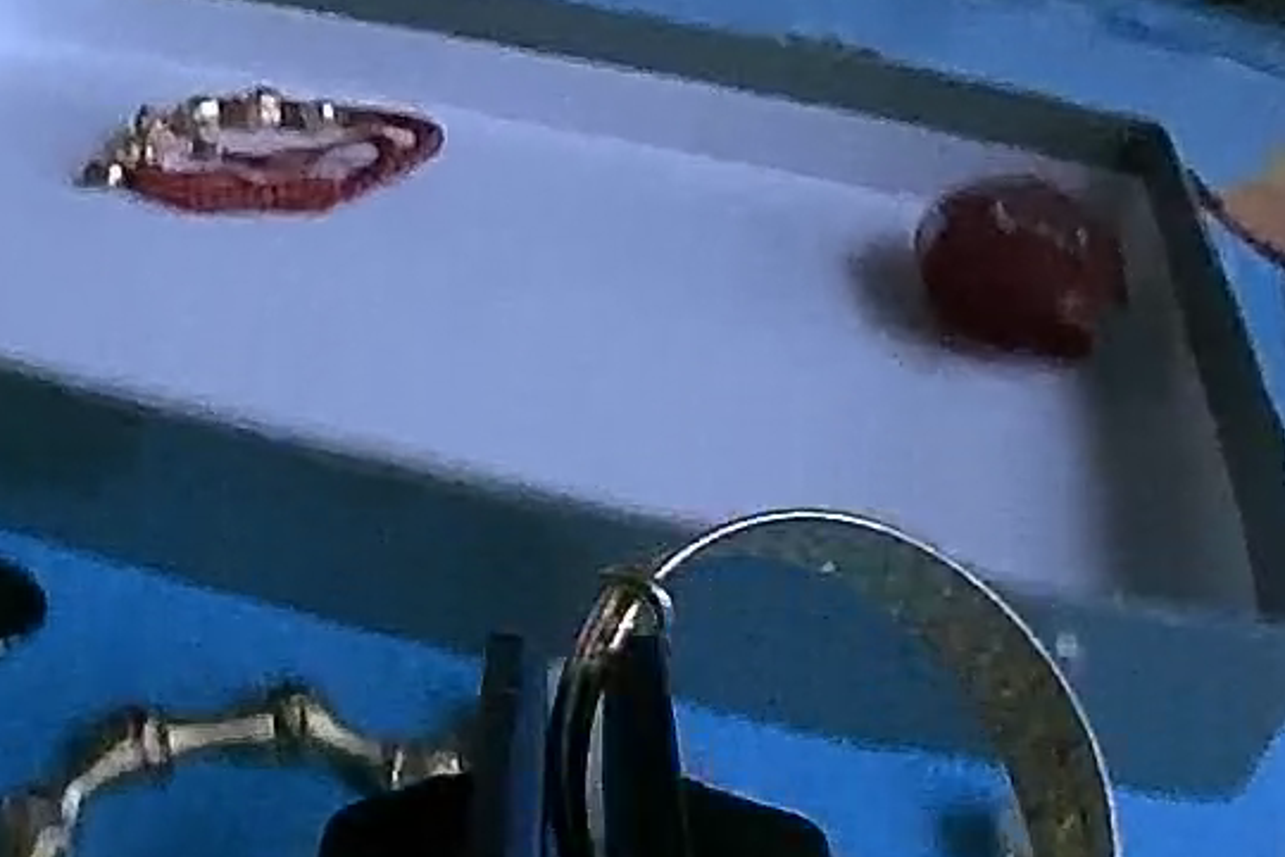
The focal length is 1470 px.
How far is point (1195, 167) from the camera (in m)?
0.388
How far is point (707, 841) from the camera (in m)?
0.093
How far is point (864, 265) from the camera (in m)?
0.298
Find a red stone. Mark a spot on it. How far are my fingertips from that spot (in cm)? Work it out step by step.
Where the fingertips would meet: pixel (582, 730), depth ≈ 12.9 cm
Red stone: pixel (1026, 272), depth ≈ 26.6 cm
Forward = object depth − fingertip depth = 26.6 − 12.9 = 13.7 cm
Right of the fingertips ≈ 8.4 cm
Down from the fingertips ≈ -4.6 cm
Distance = √(forward² + right² + down²) = √(13.7² + 8.4² + (-4.6)²) = 16.7 cm
